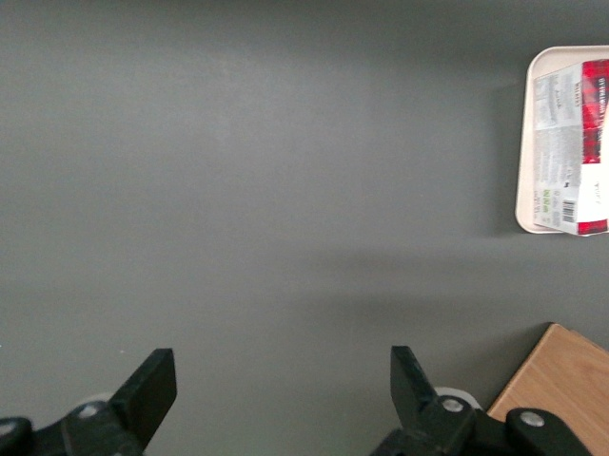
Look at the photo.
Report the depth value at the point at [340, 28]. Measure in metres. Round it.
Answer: 0.52 metres
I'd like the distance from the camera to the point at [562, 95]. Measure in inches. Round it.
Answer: 19 inches
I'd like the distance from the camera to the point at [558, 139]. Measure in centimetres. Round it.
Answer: 49 centimetres
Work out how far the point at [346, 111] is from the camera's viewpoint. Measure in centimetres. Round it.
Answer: 54 centimetres
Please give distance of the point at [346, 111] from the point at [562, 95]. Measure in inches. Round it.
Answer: 11 inches
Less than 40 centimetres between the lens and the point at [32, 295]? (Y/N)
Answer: N
